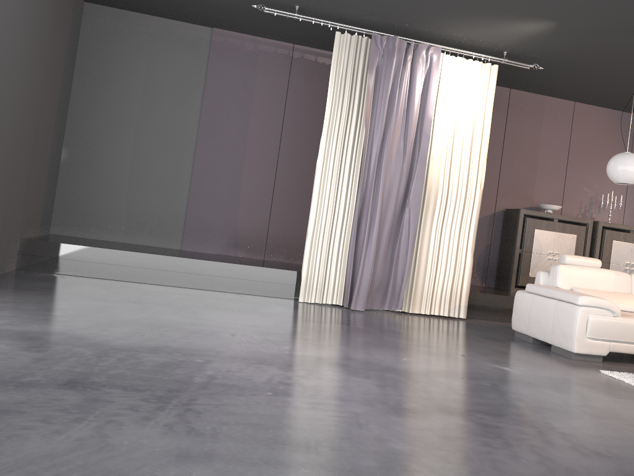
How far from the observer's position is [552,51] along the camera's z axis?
5.90m

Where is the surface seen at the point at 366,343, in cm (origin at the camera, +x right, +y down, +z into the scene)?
(36, 96, 399)

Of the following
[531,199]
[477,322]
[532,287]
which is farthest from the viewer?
[531,199]

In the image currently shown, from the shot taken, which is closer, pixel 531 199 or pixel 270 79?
pixel 270 79

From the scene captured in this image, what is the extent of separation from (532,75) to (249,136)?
11.7 feet

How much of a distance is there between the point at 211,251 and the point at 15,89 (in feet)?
9.23

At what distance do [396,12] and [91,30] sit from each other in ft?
11.6

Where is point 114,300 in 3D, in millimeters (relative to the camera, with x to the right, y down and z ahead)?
(-1604, 707, 4339)

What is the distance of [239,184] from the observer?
6677 millimetres

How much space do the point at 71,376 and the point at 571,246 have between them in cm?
648

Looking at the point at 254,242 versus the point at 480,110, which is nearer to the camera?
the point at 480,110

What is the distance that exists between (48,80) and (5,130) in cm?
114

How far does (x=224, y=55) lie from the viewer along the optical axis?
6637mm

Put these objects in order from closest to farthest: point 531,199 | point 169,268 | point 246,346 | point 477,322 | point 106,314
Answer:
point 246,346 < point 106,314 < point 169,268 < point 477,322 < point 531,199

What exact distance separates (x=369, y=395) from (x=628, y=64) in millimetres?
5169

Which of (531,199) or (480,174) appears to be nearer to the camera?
(480,174)

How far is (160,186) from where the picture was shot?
6505 mm

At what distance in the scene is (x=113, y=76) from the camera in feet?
21.0

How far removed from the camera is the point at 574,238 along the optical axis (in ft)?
23.5

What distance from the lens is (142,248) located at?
6.03 metres

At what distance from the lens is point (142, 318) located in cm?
379

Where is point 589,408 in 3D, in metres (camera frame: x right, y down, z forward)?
(1.51, 1.09, 3.05)

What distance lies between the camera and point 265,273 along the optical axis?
18.8ft
